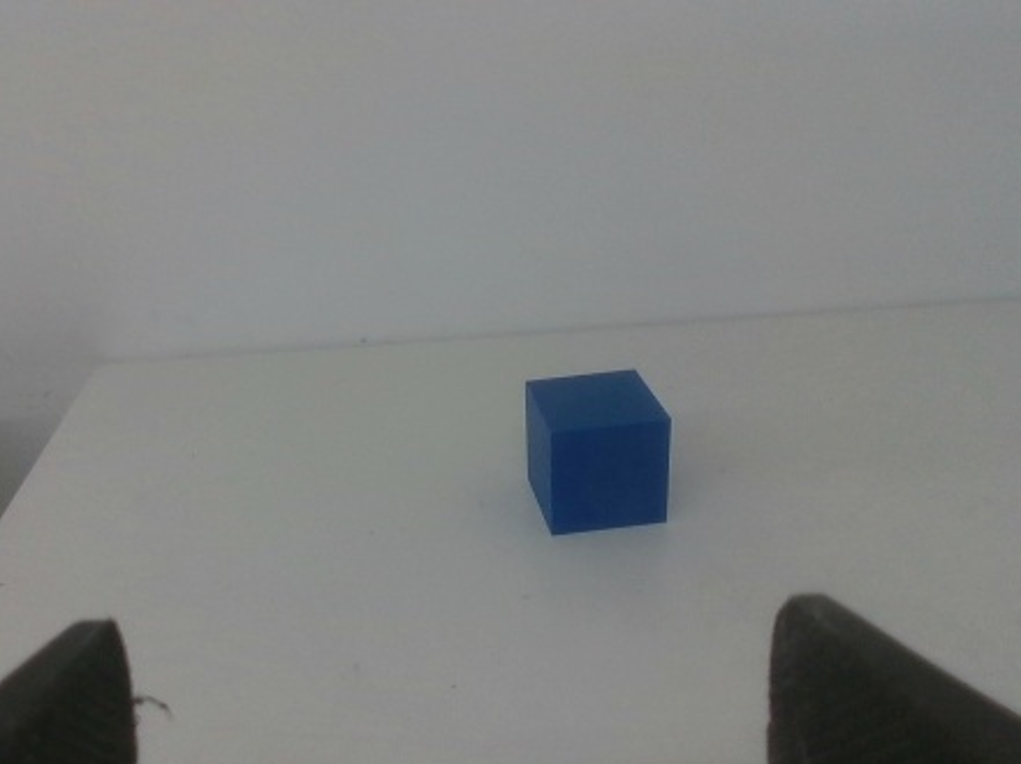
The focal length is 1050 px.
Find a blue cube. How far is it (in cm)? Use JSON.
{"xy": [598, 424], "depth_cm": 42.0}
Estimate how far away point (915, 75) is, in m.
0.583
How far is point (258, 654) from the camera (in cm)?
39.4
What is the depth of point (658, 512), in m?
0.446
